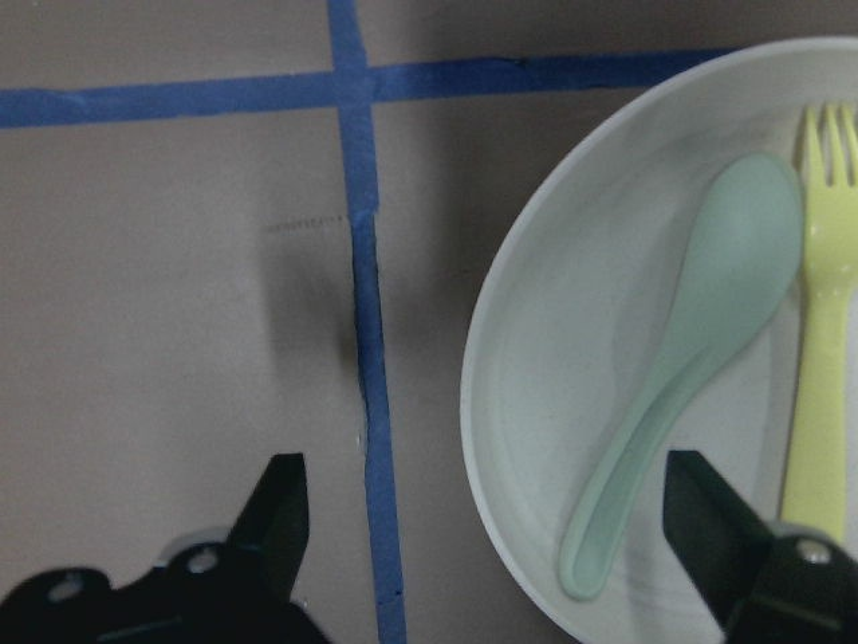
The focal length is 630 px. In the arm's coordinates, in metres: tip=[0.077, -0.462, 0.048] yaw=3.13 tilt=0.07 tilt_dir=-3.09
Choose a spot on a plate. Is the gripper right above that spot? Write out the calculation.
Plate: at (573, 305)
Spot straight below the gripper: (476, 440)
Gap right in the image ≈ 0.036 m
Gap up in the image ≈ 0.032 m
Image right, in the arm's axes = (cos(yaw), sin(yaw)) = (cos(3.13), sin(3.13)) = (-1.000, 0.012)
Image up, in the arm's axes = (-sin(yaw), cos(yaw)) = (-0.012, -1.000)
Move = gap right · image right + gap up · image up = 0.036 · (-1.000, 0.012) + 0.032 · (-0.012, -1.000) = (-0.036, -0.032) m
New position = tip + move = (0.077, -0.462) + (-0.036, -0.032) = (0.041, -0.494) m
Length of the move = √((-0.036)² + (-0.032)²) = 0.048 m
Lined up (within 0.02 m)? 0.048 ≥ 0.02, so no
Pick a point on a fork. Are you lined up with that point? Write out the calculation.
Fork: at (814, 482)
Spot straight below the gripper: (476, 440)
Gap right in the image ≈ 0.115 m
Gap up in the image ≈ -0.027 m
Image right, in the arm's axes = (cos(yaw), sin(yaw)) = (cos(3.13), sin(3.13)) = (-1.000, 0.012)
Image up, in the arm's axes = (-sin(yaw), cos(yaw)) = (-0.012, -1.000)
Move = gap right · image right + gap up · image up = 0.115 · (-1.000, 0.012) + (-0.027) · (-0.012, -1.000) = (-0.115, 0.028) m
New position = tip + move = (0.077, -0.462) + (-0.115, 0.028) = (-0.038, -0.434) m
Length of the move = √((-0.115)² + 0.028²) = 0.118 m
Lined up (within 0.02 m)? 0.118 ≥ 0.02, so no
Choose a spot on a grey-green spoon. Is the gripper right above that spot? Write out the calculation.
Grey-green spoon: at (743, 254)
Spot straight below the gripper: (476, 440)
Gap right in the image ≈ 0.083 m
Gap up in the image ≈ 0.050 m
Image right, in the arm's axes = (cos(yaw), sin(yaw)) = (cos(3.13), sin(3.13)) = (-1.000, 0.012)
Image up, in the arm's axes = (-sin(yaw), cos(yaw)) = (-0.012, -1.000)
Move = gap right · image right + gap up · image up = 0.083 · (-1.000, 0.012) + 0.050 · (-0.012, -1.000) = (-0.084, -0.049) m
New position = tip + move = (0.077, -0.462) + (-0.084, -0.049) = (-0.007, -0.511) m
Length of the move = √((-0.084)² + (-0.049)²) = 0.097 m
Lined up (within 0.02 m)? 0.097 ≥ 0.02, so no
